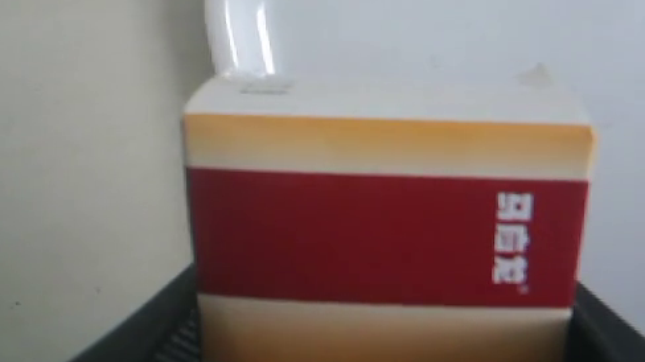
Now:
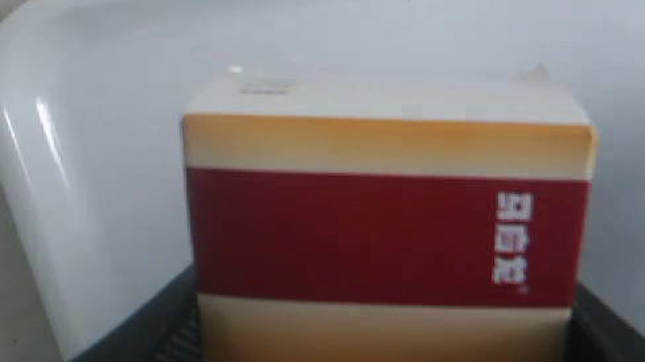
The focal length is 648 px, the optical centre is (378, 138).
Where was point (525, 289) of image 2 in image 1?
moved
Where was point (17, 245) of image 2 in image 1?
hidden
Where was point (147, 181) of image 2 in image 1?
hidden
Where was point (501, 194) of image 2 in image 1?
moved
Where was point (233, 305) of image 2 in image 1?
moved
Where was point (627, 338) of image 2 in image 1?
on the gripper
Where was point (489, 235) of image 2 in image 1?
moved
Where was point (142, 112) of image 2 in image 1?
[341, 33]
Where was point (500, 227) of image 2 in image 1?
moved
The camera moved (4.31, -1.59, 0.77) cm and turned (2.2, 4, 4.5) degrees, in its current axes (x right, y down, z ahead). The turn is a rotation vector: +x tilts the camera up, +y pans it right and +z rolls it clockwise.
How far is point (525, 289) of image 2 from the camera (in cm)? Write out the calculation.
Match in image 1: it moved, so can't triangulate
Depth ≈ 9.8 cm
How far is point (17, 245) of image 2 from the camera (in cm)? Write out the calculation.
Match in image 1: hidden, so can't triangulate
Depth ≈ 19.5 cm
